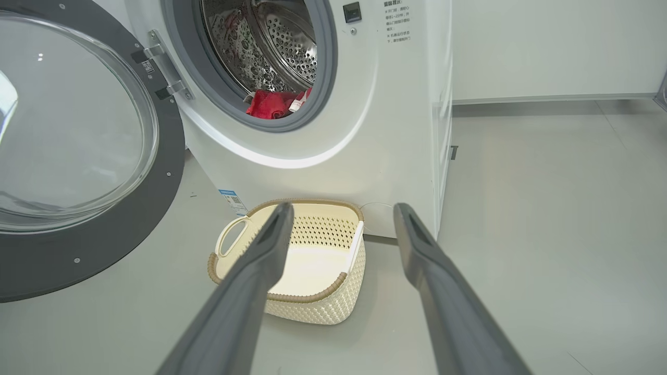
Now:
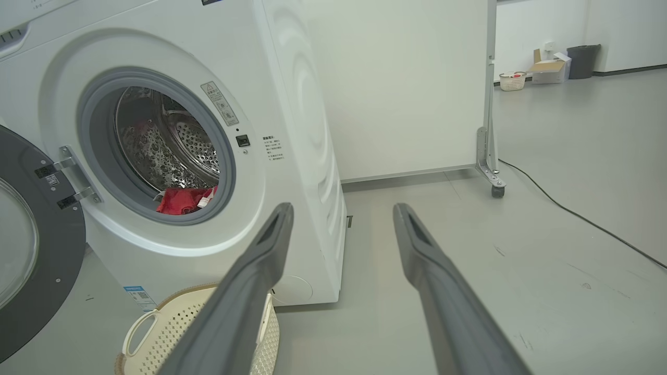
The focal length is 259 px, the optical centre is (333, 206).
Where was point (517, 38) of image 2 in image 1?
out of view
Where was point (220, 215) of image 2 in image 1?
[313, 122]
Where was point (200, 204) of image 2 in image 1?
[292, 108]
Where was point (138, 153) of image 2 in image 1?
[228, 50]
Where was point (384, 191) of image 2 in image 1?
[504, 121]
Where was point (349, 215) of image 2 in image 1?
[454, 145]
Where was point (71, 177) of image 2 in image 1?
[162, 67]
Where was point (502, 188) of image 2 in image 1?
out of view
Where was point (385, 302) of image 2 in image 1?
[493, 255]
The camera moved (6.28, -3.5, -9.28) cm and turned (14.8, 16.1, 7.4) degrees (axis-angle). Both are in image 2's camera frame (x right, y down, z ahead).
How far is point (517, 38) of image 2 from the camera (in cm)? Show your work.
In image 1: out of view, so can't triangulate
Depth by eye ≈ 239.4 cm
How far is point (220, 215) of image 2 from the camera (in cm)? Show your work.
In image 1: (313, 122)
Lens distortion: small
With the camera's turn undone = (313, 122) rotated by (-14.8, -16.1, -7.4) degrees = (232, 197)
Shift in y = 197 − 215 = -18 px
Pixels from centre = 197 − 206 = -9 px
Depth = (focal length × move down − pixels from centre × move ahead) / shift = (259 × (-3.5) − (-9) × (-9.28)) / (-18) = (-906.5 − 83.52) / (-18) = -990.02 / (-18) = 55.0 cm
